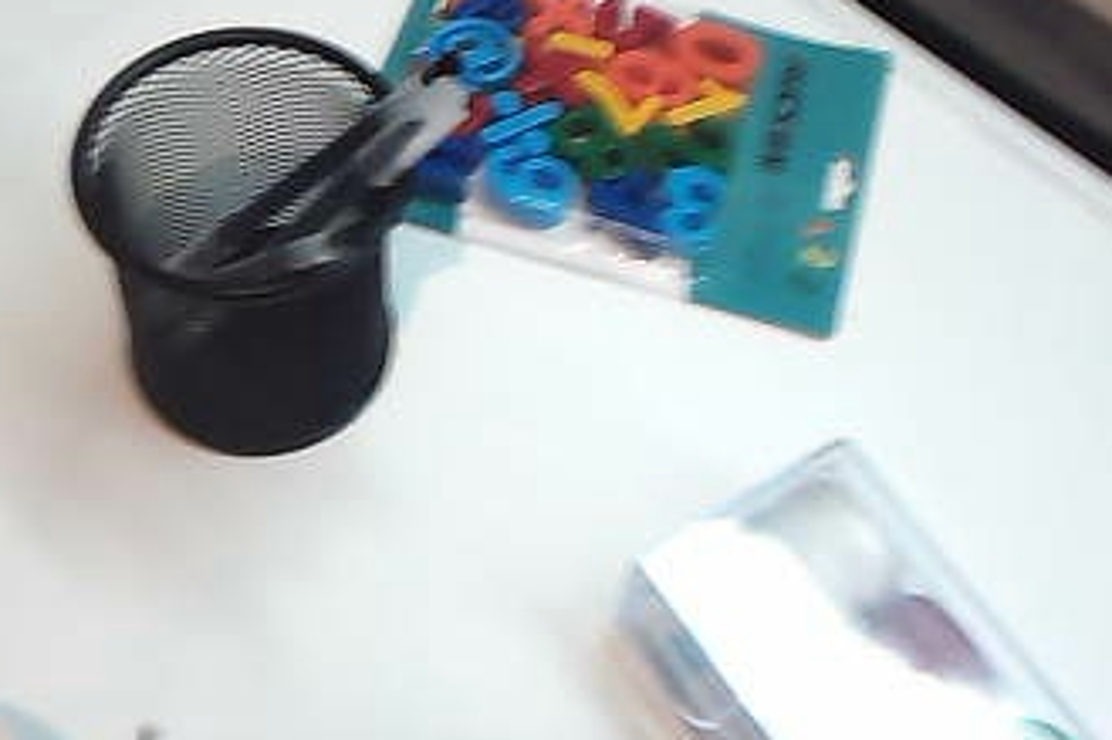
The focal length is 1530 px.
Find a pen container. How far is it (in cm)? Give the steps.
Pixel: (255, 363)
Edge pixels: (214, 32), (272, 450)
Apparent span = sqrt((272 - 214)^2 + (450 - 32)^2) = 422 px
Actual span ≈ 12.5 cm
Distance from the camera = focal length * actual span / apparent span = 1530 * 12.5 / 422 = 45.3 cm
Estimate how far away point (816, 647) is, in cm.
40.6
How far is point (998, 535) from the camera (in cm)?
47.0
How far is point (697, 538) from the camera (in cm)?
42.0
